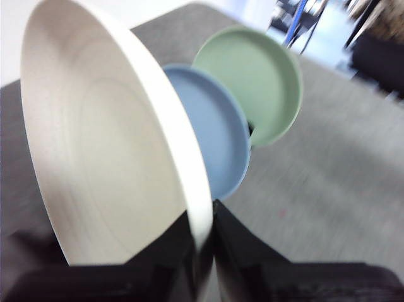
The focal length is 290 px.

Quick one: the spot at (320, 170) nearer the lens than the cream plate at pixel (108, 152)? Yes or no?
no
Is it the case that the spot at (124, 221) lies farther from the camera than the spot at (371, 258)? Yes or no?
no
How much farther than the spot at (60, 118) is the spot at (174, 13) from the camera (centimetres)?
59.4 cm
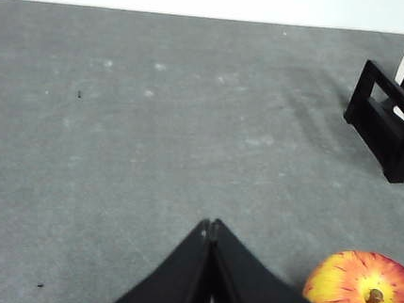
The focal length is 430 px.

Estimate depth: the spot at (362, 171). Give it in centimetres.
43.6 cm
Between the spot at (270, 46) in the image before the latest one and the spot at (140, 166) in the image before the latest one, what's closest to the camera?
the spot at (140, 166) in the image before the latest one
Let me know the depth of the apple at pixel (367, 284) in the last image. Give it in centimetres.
24.5 cm
